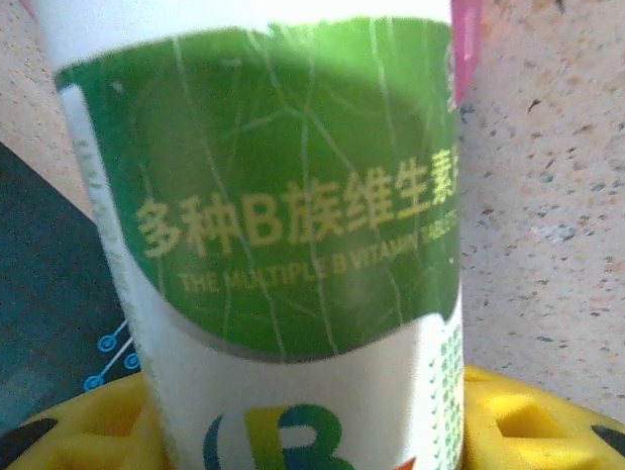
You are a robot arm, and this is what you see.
- How far away from the viewer does the white bottle at pixel column 295, row 246 sit, in millimeters?
= 42
- If I'm looking through this camera, how far away is the spot at column 298, row 53, in millimeters?
= 37
- I want to know how far the spot at column 70, row 147 is from the white bottle at pixel column 295, row 246. Measure in millimeters.
= 289
